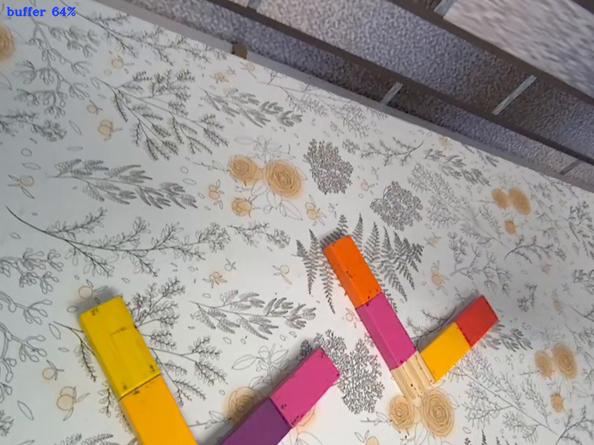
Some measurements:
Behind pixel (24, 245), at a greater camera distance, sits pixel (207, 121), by 0.117 m.
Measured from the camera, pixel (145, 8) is 0.508 m away.
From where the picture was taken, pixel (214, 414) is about 0.355 m away.
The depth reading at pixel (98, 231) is 0.374 m.
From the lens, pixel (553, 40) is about 0.560 m away.
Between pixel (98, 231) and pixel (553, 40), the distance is 0.534 m.
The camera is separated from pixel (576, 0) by 0.517 m.
